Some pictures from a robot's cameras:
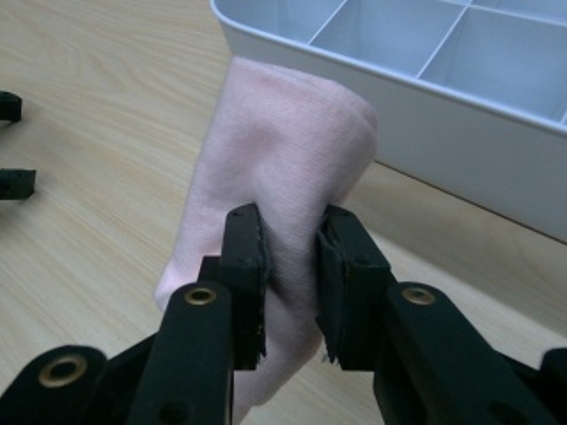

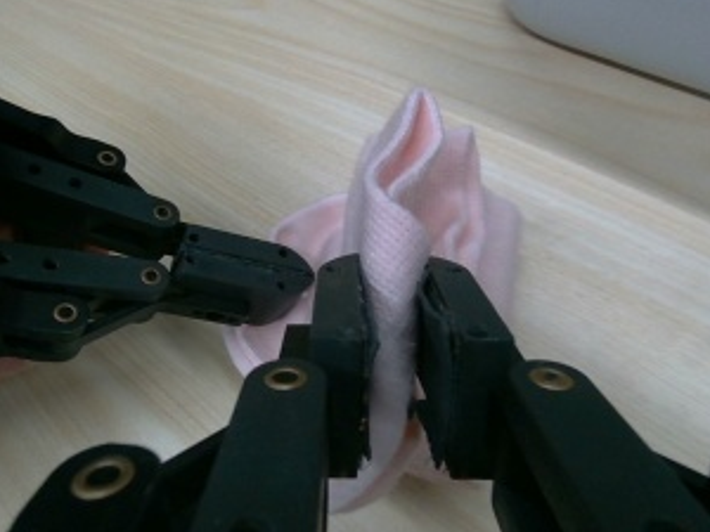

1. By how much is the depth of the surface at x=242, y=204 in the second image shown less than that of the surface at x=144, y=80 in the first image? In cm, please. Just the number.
10.3
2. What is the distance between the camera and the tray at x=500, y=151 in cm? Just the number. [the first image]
16.2
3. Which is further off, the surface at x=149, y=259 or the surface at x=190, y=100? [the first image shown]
surface at x=190, y=100
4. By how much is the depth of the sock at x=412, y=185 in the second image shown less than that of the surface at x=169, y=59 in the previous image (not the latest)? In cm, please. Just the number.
19.7
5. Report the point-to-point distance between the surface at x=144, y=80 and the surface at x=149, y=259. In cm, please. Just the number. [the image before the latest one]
15.7
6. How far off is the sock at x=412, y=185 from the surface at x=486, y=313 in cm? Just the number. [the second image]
4.0
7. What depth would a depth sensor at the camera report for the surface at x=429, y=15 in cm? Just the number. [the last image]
22.0
